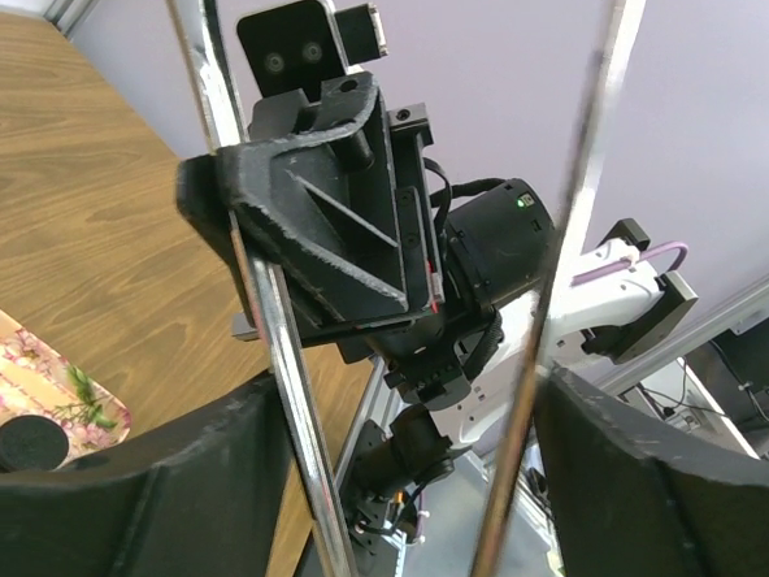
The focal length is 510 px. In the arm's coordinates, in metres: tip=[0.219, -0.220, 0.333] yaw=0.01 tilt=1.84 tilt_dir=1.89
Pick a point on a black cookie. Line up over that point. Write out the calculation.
Black cookie: at (29, 446)
Where the gripper would land: below the image
Offset right in the image ≈ -0.062 m
Offset up in the image ≈ 0.144 m
Image right, in the arm's axes = (cos(yaw), sin(yaw)) = (cos(0.01), sin(0.01)) = (1.000, 0.010)
Image up, in the arm's axes = (-sin(yaw), cos(yaw)) = (-0.010, 1.000)
Move = offset right × image right + offset up × image up = -0.062 × (1.000, 0.010) + 0.144 × (-0.010, 1.000) = (-0.063, 0.143) m
Goal = tip + move = (0.219, -0.220) + (-0.063, 0.143) = (0.156, -0.077) m
Distance to move = √((-0.063)² + 0.143²) = 0.156 m
Lined up to begin with (within 0.02 m)? 0.156 ≥ 0.02, so no
